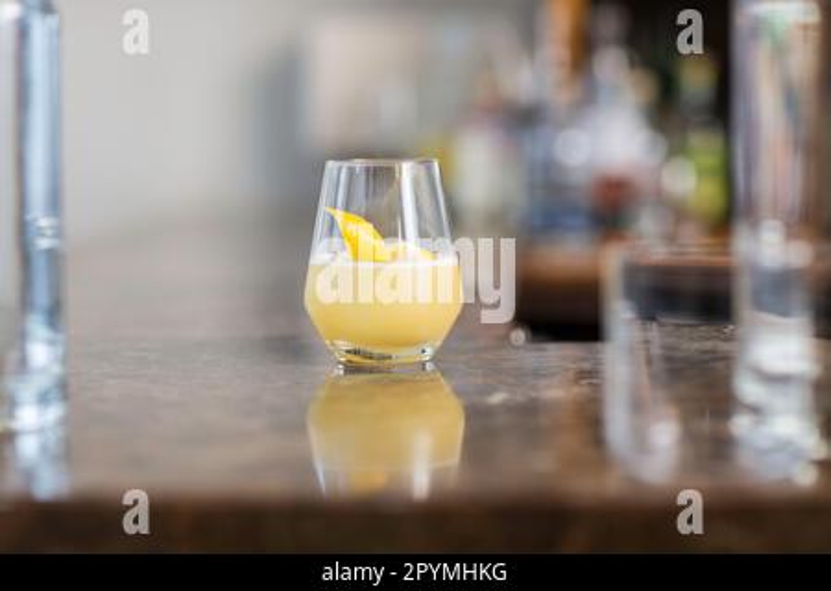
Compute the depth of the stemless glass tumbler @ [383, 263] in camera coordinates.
1.23m
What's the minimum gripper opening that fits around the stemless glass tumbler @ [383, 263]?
0.08m
